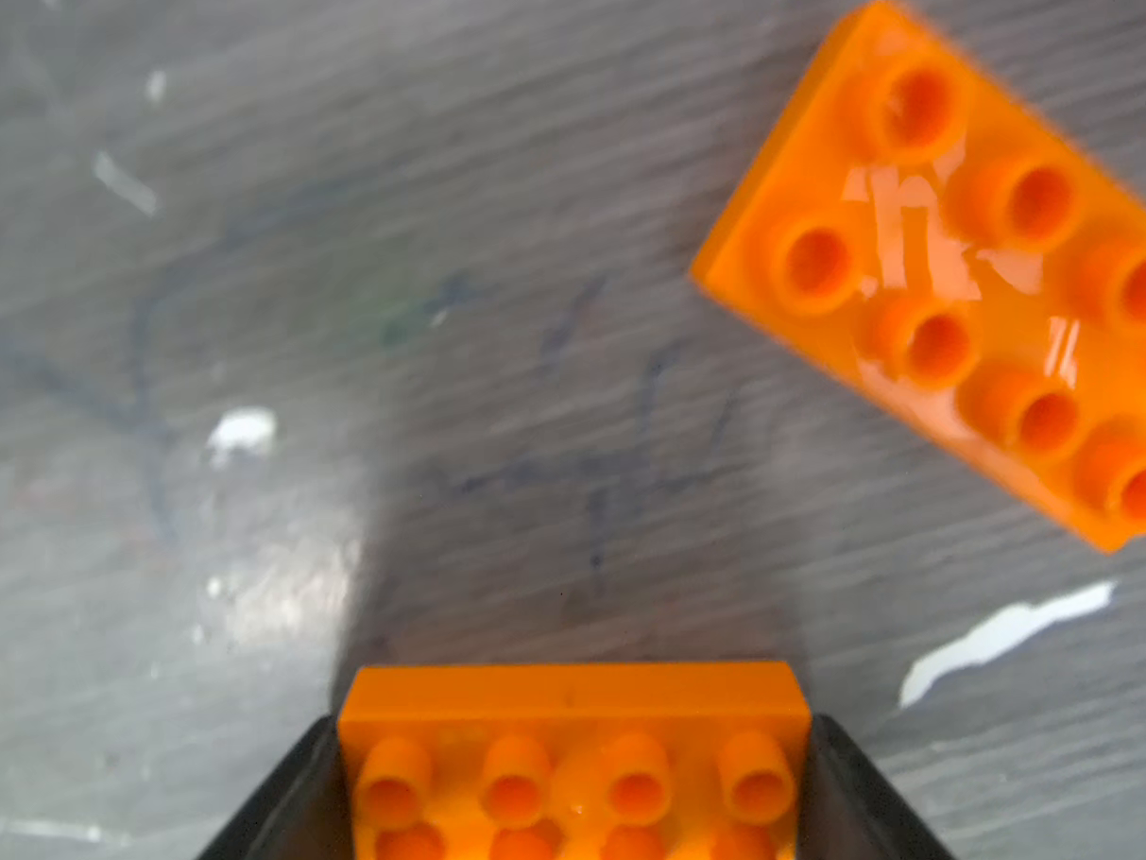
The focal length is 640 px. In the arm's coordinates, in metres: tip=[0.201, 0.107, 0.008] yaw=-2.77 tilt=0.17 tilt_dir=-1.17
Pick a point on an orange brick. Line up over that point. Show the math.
Orange brick: pixel (574, 696)
Spot straight below the gripper: (599, 746)
Offset right in the image ≈ -0.004 m
Offset up in the image ≈ 0.014 m
Image right, in the arm's axes = (cos(yaw), sin(yaw)) = (cos(-2.77), sin(-2.77)) = (-0.932, -0.363)
Image up, in the arm's axes = (-sin(yaw), cos(yaw)) = (0.363, -0.932)
Move = offset right * image right + offset up * image up = -0.004 * (-0.932, -0.363) + 0.014 * (0.363, -0.932) = (0.009, -0.012) m
Target = tip + move = (0.201, 0.107) + (0.009, -0.012) = (0.210, 0.095) m
Distance to move = sqrt(0.009^2 + (-0.012)^2) = 0.015 m
Lined up before the move (within 0.02 m)? 0.015 < 0.02, so yes
